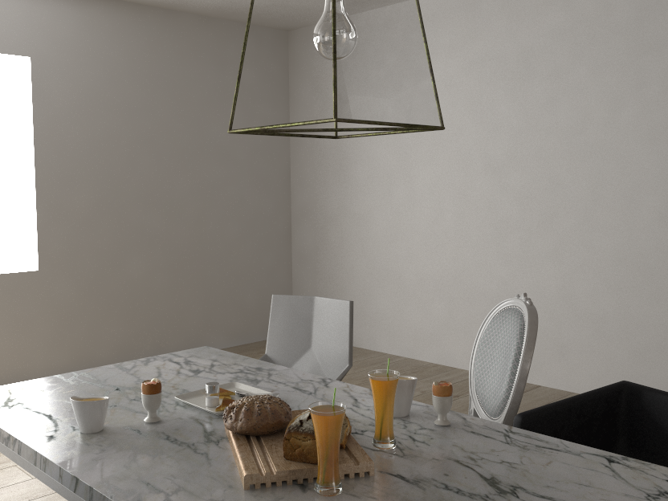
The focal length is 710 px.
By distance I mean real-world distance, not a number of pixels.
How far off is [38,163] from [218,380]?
8.64 ft

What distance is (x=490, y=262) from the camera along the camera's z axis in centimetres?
433

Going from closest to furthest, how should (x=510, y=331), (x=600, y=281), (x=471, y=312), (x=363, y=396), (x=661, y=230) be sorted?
1. (x=363, y=396)
2. (x=510, y=331)
3. (x=661, y=230)
4. (x=600, y=281)
5. (x=471, y=312)

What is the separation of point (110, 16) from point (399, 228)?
2.32 m

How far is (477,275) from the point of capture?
4406 mm

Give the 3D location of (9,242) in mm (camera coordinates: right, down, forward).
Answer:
(-2065, -54, 4485)

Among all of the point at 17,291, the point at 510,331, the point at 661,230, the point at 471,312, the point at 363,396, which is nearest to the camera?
the point at 363,396

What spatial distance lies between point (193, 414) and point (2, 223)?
320cm

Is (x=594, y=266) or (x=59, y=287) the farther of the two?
(x=59, y=287)

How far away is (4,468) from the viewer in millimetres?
2985

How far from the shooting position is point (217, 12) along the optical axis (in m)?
4.85

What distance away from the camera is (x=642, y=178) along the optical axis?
12.0 feet

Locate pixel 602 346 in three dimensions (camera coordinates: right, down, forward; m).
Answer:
(1.44, 0.51, 3.87)

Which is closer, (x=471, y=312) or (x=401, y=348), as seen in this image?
(x=471, y=312)

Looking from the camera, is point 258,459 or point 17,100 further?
point 17,100

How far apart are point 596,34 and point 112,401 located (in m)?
3.11

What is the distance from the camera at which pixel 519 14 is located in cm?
407

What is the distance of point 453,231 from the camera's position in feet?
14.8

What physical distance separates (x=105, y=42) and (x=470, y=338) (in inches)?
116

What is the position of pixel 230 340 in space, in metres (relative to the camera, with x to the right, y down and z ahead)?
(-0.77, 0.66, 5.25)

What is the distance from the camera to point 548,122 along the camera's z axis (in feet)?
13.1

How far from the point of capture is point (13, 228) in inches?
177

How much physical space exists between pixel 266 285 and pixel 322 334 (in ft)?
9.20
